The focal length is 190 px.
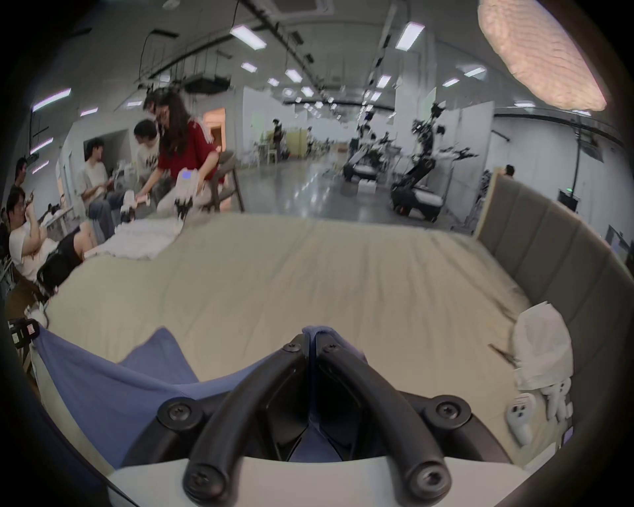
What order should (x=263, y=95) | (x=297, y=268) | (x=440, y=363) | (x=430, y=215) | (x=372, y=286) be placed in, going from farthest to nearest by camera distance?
(x=263, y=95)
(x=430, y=215)
(x=297, y=268)
(x=372, y=286)
(x=440, y=363)

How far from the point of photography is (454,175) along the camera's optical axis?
2.332m

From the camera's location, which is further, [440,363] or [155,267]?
[155,267]

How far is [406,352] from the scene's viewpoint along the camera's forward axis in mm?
309

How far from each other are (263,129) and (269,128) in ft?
0.779

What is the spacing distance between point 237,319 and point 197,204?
39.49 inches

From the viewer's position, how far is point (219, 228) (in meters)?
0.715

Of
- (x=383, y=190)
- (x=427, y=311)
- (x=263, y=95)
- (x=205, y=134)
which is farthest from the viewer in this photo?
(x=263, y=95)

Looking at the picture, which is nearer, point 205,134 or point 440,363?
point 440,363

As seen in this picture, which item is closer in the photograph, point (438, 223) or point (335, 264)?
point (335, 264)

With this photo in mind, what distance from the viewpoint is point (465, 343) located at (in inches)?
11.98

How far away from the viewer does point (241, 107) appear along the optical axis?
4.762 metres

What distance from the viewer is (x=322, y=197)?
110.68 inches

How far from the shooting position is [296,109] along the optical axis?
18.236ft

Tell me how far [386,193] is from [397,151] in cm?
108.4

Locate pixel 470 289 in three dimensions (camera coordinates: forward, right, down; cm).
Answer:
(44.1, 46.6, 10.9)

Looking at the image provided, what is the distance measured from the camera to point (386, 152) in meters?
3.281

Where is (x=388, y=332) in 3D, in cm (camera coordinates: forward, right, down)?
(35.0, 14.9, 16.3)

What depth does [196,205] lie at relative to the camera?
3.342ft

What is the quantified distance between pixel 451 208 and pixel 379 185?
1.468 meters

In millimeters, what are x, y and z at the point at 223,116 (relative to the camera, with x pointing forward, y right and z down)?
(4971, -3337, -4905)

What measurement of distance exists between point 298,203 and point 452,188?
8.185 feet

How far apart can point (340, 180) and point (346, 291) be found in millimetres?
3788
